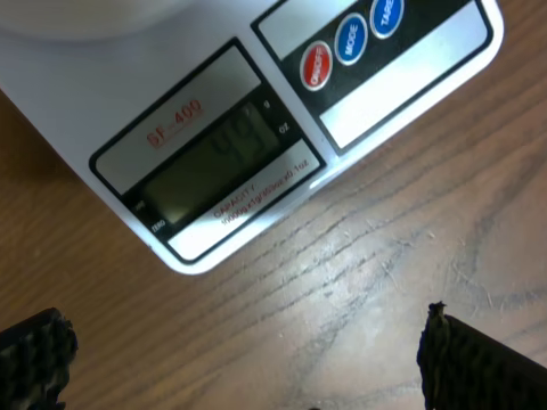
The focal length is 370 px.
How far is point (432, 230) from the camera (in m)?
0.164
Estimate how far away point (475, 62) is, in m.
0.132
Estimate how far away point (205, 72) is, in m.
0.125
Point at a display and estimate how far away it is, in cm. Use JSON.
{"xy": [228, 154], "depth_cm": 13.5}
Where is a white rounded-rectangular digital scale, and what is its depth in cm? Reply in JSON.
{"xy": [207, 113], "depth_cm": 12.9}
